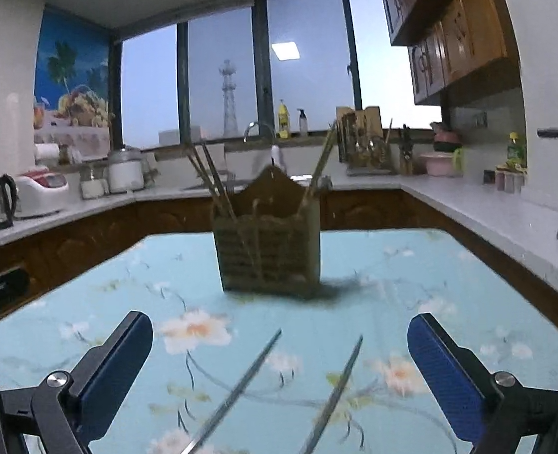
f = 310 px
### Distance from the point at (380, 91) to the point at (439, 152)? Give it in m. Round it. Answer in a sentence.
The segment joining the point at (439, 152) and the point at (380, 91) has a length of 0.7 m.

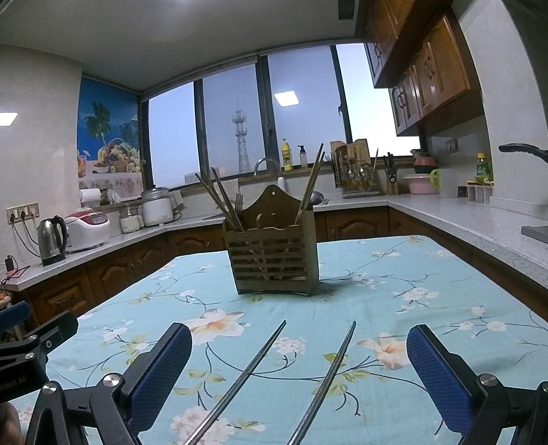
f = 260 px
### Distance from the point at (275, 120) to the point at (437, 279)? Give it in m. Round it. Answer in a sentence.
The segment joining the point at (437, 279) and the point at (275, 120) has a length of 2.1 m.

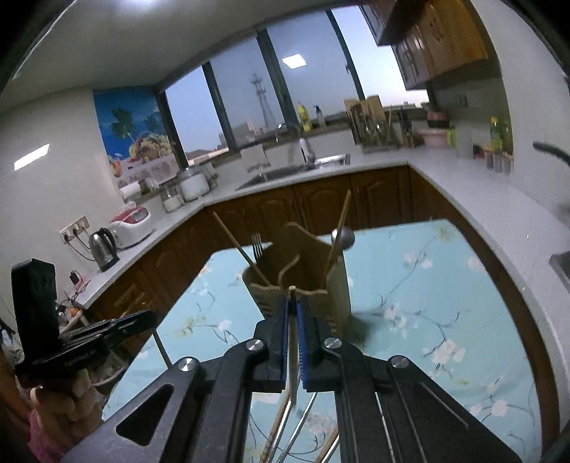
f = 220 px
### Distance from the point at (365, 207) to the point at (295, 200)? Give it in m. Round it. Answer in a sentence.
The segment joining the point at (295, 200) and the point at (365, 207) has a length of 0.4 m.

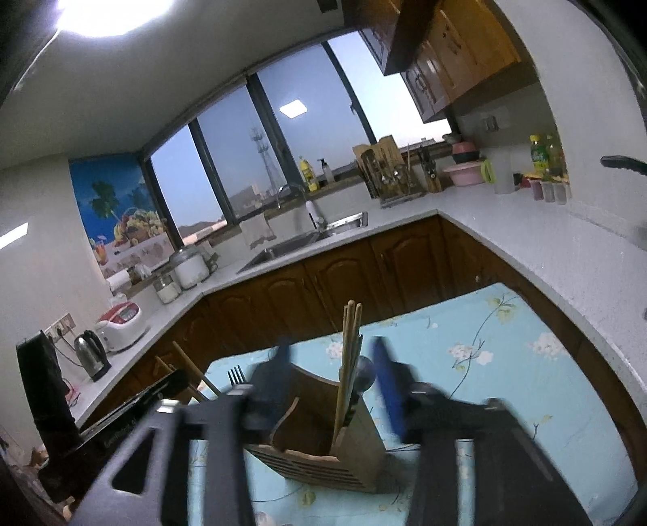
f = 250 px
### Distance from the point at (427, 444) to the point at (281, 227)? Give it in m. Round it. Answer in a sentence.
The segment joining the point at (281, 227) and the point at (427, 444) has a length of 1.8 m.

